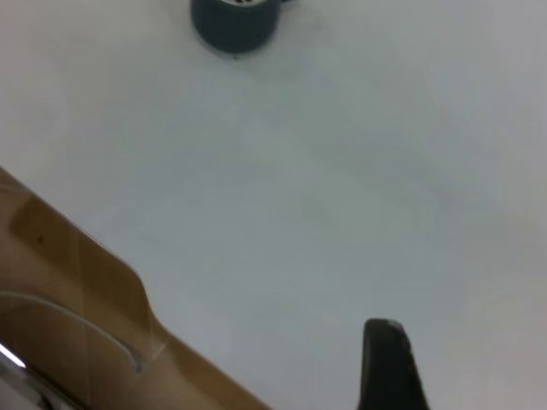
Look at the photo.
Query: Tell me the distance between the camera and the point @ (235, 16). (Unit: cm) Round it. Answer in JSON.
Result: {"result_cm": 55}
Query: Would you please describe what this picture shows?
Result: A pale, mostly empty surface is seen from a wrist or gripper camera, with a dark rounded object at the top edge, brown material with a thin cable at the lower left, and a dark finger-like part at the bottom.
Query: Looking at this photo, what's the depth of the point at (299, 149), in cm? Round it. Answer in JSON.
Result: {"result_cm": 60}
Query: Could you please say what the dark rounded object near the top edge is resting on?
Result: It is on the pale, whitish surface.
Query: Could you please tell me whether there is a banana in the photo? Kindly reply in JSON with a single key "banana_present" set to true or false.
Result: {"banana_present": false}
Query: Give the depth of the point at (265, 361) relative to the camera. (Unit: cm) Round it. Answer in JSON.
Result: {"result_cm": 54}
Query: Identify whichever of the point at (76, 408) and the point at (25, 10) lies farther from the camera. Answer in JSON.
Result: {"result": "point at (25, 10)"}
